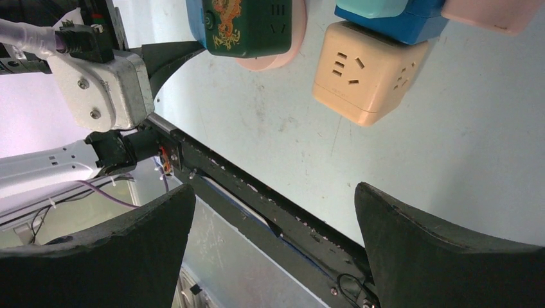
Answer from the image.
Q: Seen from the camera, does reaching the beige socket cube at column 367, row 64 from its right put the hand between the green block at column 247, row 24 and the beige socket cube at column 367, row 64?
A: no
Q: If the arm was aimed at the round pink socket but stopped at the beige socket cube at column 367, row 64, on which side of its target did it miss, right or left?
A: right
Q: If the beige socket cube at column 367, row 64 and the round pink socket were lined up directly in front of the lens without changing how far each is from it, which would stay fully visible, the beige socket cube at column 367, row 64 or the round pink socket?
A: the beige socket cube
